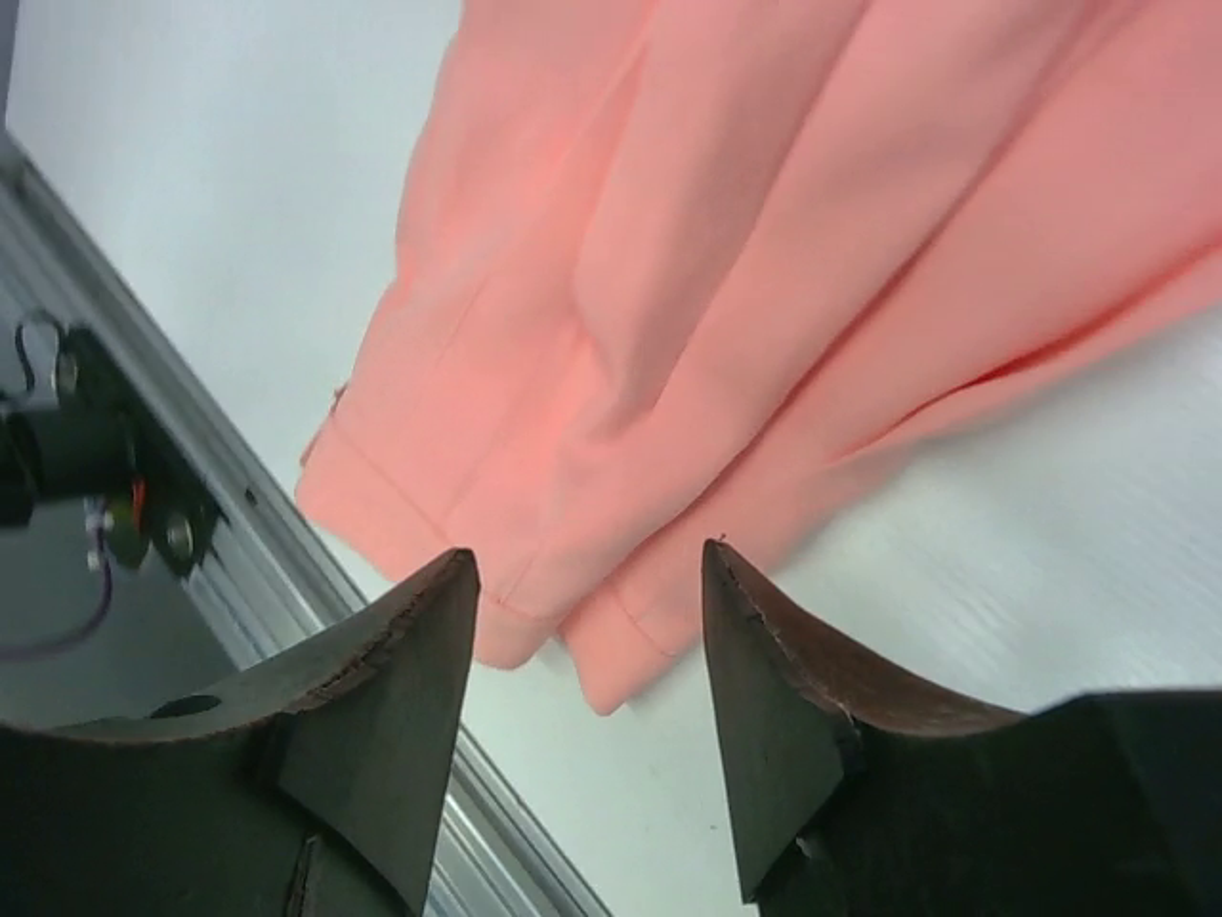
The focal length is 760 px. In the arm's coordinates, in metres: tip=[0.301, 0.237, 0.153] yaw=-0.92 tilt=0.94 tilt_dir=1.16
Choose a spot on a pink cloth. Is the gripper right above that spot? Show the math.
Pink cloth: pixel (732, 249)
Spot straight below the gripper: (791, 495)
Gap right in the image ≈ -0.014 m
Gap up in the image ≈ 0.075 m
Image right, in the arm's axes = (cos(yaw), sin(yaw)) = (cos(-0.92), sin(-0.92)) = (0.606, -0.796)
Image up, in the arm's axes = (-sin(yaw), cos(yaw)) = (0.796, 0.606)
Move = gap right * image right + gap up * image up = -0.014 * (0.606, -0.796) + 0.075 * (0.796, 0.606) = (0.051, 0.057) m
Target = tip + move = (0.301, 0.237) + (0.051, 0.057) = (0.352, 0.294) m
Length of the move = sqrt(0.051^2 + 0.057^2) = 0.076 m
Lined up (within 0.02 m)? 0.076 >= 0.02, so no
